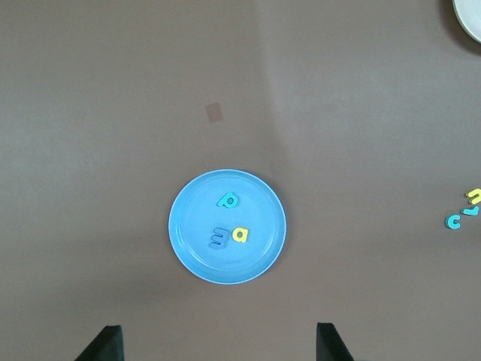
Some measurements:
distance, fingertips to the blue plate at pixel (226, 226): 16.0 inches.
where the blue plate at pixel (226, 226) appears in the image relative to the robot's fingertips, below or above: Above.
